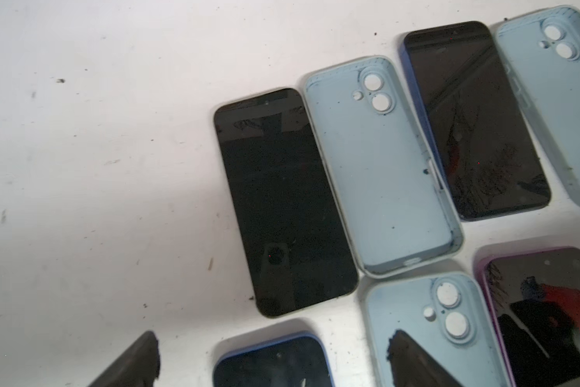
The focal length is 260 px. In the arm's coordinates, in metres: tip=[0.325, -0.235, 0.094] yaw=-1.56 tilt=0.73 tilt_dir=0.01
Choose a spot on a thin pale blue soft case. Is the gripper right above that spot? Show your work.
Thin pale blue soft case: pixel (399, 216)
Spot straight below the gripper: (269, 312)
Offset right in the picture ≈ 0.094 m
Offset up in the picture ≈ 0.059 m
Picture right, in the arm's axes = (cos(yaw), sin(yaw)) = (cos(-1.56), sin(-1.56)) = (0.011, -1.000)
Picture up, in the arm's axes = (-sin(yaw), cos(yaw)) = (1.000, 0.011)
Move = offset right × picture right + offset up × picture up = 0.094 × (0.011, -1.000) + 0.059 × (1.000, 0.011) = (0.060, -0.093) m
New position = tip + move = (0.325, -0.235) + (0.060, -0.093) = (0.385, -0.328) m
Distance to move = √(0.060² + (-0.093)²) = 0.111 m
Lined up (within 0.02 m)? 0.111 ≥ 0.02, so no
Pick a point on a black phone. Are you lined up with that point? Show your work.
Black phone: pixel (459, 85)
Spot straight below the gripper: (269, 312)
Offset right in the picture ≈ 0.149 m
Offset up in the picture ≈ 0.153 m
Picture right, in the arm's axes = (cos(yaw), sin(yaw)) = (cos(-1.56), sin(-1.56)) = (0.011, -1.000)
Picture up, in the arm's axes = (-sin(yaw), cos(yaw)) = (1.000, 0.011)
Move = offset right × picture right + offset up × picture up = 0.149 × (0.011, -1.000) + 0.153 × (1.000, 0.011) = (0.155, -0.147) m
New position = tip + move = (0.325, -0.235) + (0.155, -0.147) = (0.480, -0.382) m
Distance to move = √(0.155² + (-0.147)²) = 0.214 m
Lined up (within 0.02 m)? 0.214 ≥ 0.02, so no
